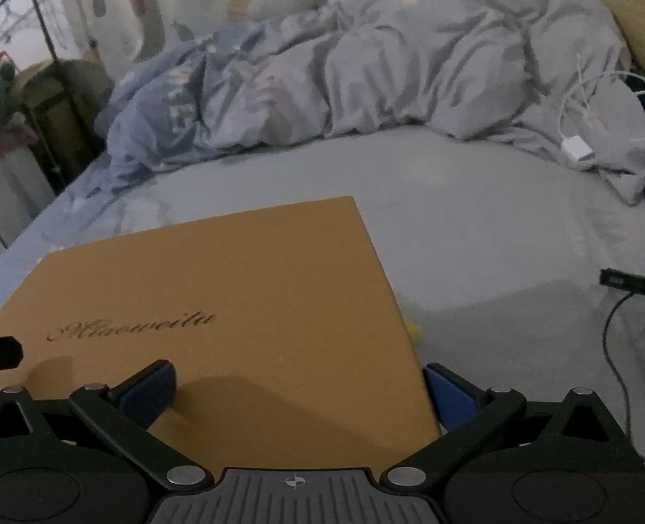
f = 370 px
which one closer to camera, the clothes rack located at (x=43, y=13) or pixel (x=169, y=323)?
=> pixel (x=169, y=323)
Estimate depth: pixel (x=306, y=453). Report lengths in m. Digits only.
=> 0.108
Compute the depth of pixel (x=148, y=334) in camera coordinates. Report lengths in m. Digits only.
=> 0.159
Estimate depth: pixel (x=289, y=434). Report lengths in m. Digits only.
=> 0.114
Which one's further back, pixel (x=76, y=290) or pixel (x=335, y=105)?
=> pixel (x=335, y=105)
Checking: how far is pixel (x=69, y=95) from my camera right now? Report lengths in m. Digits only.
=> 1.281
Pixel (x=335, y=105) from the clothes rack located at (x=43, y=13), distance? Report lengths in m. Digits only.
=> 1.502
If you stretched a string from pixel (x=289, y=434) straight to pixel (x=169, y=323), how long would it be? Report lengths in m. Digits only.
=> 0.083
